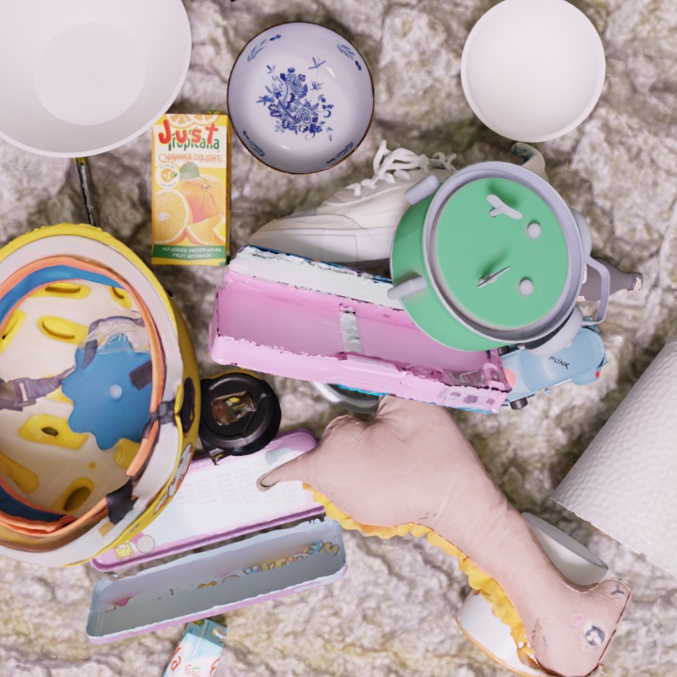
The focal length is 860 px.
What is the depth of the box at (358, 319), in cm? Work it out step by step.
Edges: (215, 300), (502, 363)
Real span ≈ 21.8 cm
Span in the image = sqrt((502 - 215)^2 + (363 - 300)^2) = 294 px
Depth = focal length * real span / span in the image = 860 * 21.8 / 294 = 63.8 cm
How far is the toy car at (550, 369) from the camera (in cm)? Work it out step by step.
Edges: (507, 381), (605, 348)
Real span ≈ 8.5 cm
Span in the image = sqrt((605 - 507)^2 + (381 - 348)^2) = 103 px
Depth = focal length * real span / span in the image = 860 * 8.5 / 103 = 71.0 cm
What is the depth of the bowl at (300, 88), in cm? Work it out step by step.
Edges: (300, 22), (300, 173)
Real span ≈ 11.9 cm
Span in the image = 173 - 22 = 151 px
Depth = focal length * real span / span in the image = 860 * 11.9 / 151 = 67.8 cm
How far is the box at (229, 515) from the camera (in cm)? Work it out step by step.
Edges: (87, 618), (344, 544)
Real span ≈ 21.9 cm
Span in the image = sqrt((344 - 87)^2 + (618 - 544)^2) = 267 px
Depth = focal length * real span / span in the image = 860 * 21.9 / 267 = 70.5 cm
